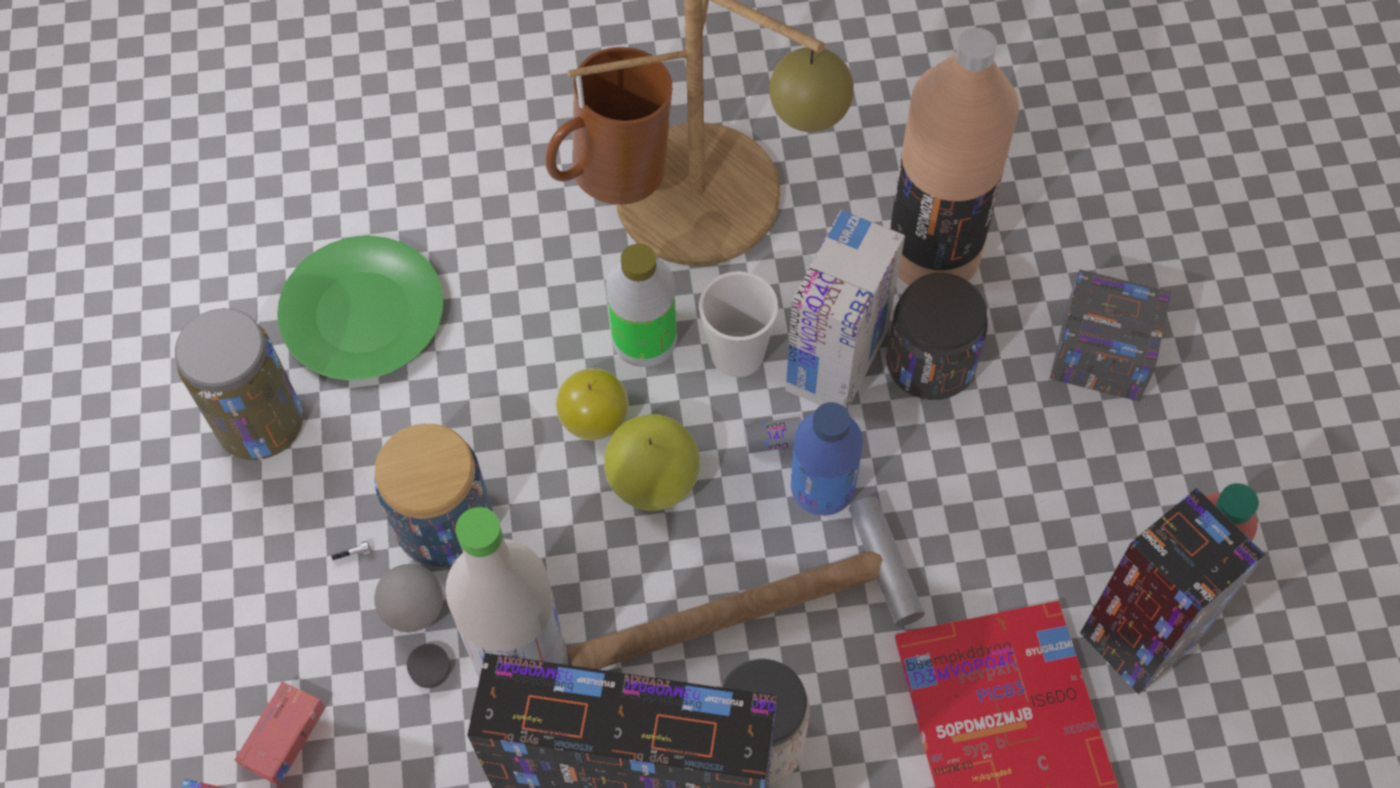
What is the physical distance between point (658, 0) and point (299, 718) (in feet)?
2.626

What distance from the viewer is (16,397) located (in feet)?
5.168

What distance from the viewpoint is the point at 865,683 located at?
1.448 metres

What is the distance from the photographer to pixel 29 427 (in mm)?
1562

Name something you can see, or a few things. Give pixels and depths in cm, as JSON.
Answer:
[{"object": "plate", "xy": [360, 307], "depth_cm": 160.8}, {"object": "bottle", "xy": [953, 160], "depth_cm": 142.3}]

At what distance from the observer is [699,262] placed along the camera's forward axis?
162.0 centimetres

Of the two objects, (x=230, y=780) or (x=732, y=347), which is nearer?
(x=230, y=780)

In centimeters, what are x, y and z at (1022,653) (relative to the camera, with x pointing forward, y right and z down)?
(144.6, 26.7, 21.5)

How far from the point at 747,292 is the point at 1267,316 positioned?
1.577 ft

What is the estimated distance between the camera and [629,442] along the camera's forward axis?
1467mm

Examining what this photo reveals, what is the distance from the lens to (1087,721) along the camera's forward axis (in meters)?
1.420

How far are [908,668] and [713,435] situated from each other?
0.889 ft

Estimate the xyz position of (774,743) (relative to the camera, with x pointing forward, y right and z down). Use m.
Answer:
(1.307, 0.056, 0.261)

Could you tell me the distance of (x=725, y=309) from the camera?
1560 millimetres

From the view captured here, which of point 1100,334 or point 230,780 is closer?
point 230,780

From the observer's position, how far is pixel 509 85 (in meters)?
1.723

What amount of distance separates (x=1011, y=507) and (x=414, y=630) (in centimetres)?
52.0
